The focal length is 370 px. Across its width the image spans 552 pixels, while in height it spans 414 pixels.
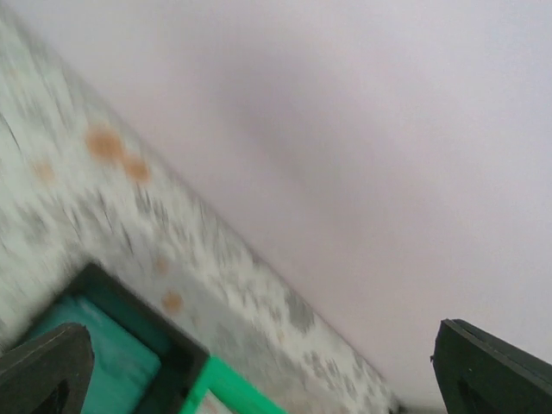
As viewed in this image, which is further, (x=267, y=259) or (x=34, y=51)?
(x=267, y=259)

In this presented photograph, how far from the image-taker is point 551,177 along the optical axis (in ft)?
0.856

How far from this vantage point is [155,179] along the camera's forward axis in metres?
0.397

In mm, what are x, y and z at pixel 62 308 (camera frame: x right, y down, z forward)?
(-165, 78, 276)

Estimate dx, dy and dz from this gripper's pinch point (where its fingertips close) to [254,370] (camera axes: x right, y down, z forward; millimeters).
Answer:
(-22, 142, 302)

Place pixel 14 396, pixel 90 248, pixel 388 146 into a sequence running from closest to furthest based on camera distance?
pixel 14 396 < pixel 388 146 < pixel 90 248

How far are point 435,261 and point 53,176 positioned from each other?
36.1cm

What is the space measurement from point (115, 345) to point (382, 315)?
0.298 meters

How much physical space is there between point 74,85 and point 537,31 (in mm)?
386

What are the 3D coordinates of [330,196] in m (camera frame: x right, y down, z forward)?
(0.051, -0.010, 0.350)

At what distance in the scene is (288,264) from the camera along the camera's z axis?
0.445 m

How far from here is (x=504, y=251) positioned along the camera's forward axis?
31.6 cm

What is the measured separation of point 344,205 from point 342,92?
0.369ft

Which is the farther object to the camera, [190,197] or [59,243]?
[190,197]

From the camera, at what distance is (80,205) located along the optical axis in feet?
1.092

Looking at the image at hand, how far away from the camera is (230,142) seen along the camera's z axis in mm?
354

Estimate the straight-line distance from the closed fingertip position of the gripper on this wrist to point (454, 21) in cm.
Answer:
22.0

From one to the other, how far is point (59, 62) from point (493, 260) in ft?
1.490

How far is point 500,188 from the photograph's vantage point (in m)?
0.281

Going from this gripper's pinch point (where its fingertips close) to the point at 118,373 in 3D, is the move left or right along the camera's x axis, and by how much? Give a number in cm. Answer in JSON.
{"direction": "left", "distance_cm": 12.3}

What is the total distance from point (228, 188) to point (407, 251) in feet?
0.629

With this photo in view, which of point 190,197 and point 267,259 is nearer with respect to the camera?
point 190,197

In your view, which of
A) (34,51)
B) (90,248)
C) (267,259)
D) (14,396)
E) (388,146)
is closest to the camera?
(14,396)

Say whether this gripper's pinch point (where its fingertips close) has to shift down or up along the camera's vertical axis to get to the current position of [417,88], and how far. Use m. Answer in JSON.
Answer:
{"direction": "up", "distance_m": 0.115}

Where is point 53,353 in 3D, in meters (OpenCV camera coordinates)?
(-0.049, 0.032, 0.078)

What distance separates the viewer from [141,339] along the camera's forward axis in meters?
0.296

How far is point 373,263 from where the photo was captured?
1.277 feet
